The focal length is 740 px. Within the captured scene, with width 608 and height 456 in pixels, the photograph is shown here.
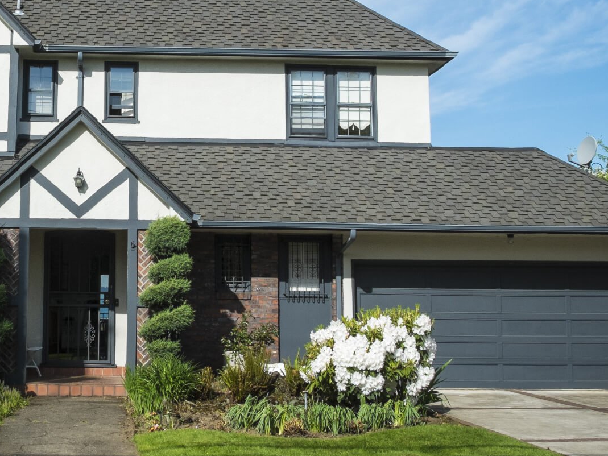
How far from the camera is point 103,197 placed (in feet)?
39.6

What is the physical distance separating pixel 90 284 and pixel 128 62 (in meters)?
4.77

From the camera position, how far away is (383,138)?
1583cm

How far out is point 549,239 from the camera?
14.6 meters

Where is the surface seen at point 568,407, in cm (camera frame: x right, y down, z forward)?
(428, 290, 1205)

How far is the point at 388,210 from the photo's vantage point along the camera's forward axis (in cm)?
1377

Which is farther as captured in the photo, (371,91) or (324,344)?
(371,91)

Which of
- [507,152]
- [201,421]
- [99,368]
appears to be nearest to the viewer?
[201,421]

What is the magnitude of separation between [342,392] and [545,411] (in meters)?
3.67

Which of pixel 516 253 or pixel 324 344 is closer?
pixel 324 344

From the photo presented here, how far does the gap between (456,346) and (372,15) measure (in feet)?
25.8

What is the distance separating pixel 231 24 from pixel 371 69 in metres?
3.28

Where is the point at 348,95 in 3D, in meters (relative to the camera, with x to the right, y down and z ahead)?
(0.96, -2.84, 15.84)

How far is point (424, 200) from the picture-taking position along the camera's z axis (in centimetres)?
1416

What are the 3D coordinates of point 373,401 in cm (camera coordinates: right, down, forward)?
(94, 236, 1007)

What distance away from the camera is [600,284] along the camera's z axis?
1475 centimetres

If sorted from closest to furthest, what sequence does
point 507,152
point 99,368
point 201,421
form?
point 201,421
point 99,368
point 507,152

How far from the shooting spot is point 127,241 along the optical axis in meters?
13.2

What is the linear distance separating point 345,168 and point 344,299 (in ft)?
8.89

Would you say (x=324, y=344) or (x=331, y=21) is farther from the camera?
(x=331, y=21)

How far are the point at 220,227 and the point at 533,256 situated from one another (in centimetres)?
623

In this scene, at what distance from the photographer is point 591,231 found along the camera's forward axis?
1382cm

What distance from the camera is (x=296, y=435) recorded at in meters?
9.22
